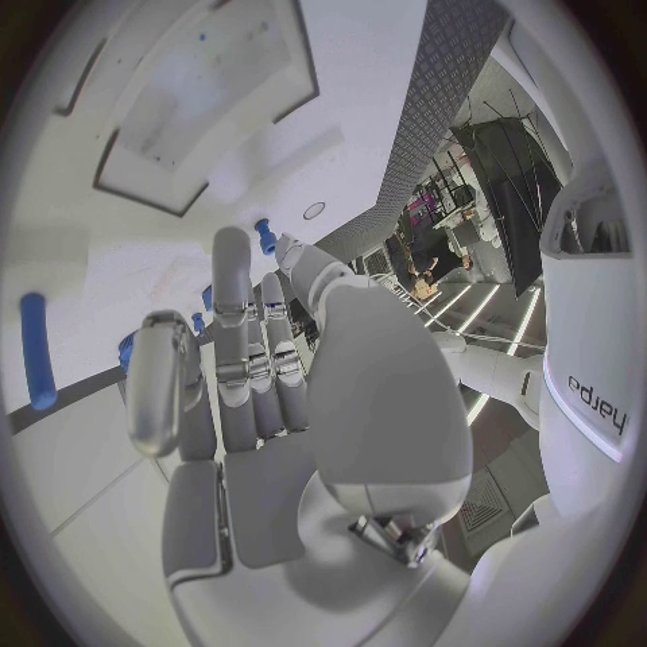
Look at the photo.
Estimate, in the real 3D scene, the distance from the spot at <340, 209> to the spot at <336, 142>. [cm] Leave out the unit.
10.1

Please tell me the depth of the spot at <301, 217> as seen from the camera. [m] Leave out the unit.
0.160

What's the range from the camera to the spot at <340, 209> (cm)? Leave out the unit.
19.2

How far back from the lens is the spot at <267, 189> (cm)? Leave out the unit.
9.9

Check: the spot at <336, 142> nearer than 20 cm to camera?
Yes

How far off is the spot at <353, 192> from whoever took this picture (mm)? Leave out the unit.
170

